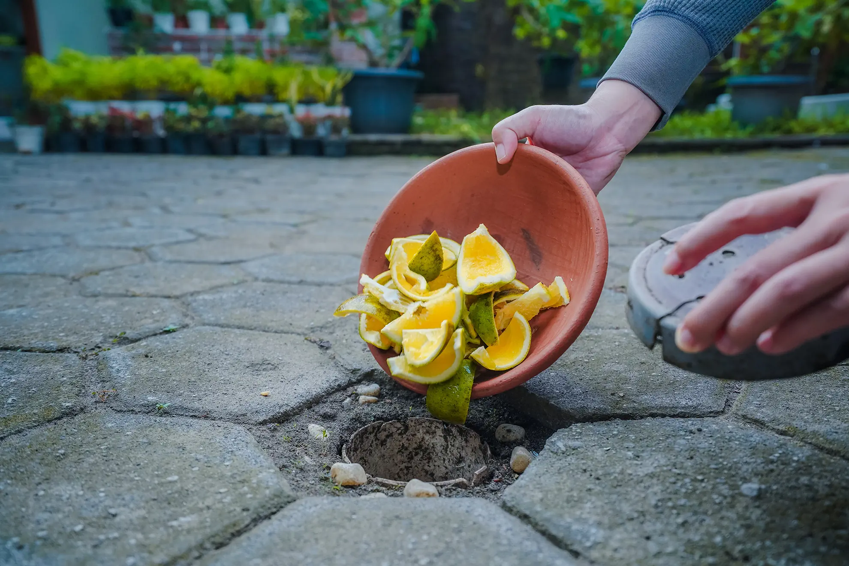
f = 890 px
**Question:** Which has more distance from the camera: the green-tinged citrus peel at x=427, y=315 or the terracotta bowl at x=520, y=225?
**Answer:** the terracotta bowl

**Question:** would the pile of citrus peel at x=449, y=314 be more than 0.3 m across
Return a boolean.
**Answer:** false

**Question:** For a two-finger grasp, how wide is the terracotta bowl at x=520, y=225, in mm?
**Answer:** approx. 230 mm

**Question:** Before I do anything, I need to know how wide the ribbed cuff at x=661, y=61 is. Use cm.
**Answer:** approx. 6.4 cm

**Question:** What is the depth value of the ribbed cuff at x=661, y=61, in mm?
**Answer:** approx. 746 mm

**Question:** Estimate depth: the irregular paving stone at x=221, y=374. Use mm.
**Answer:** approx. 730 mm

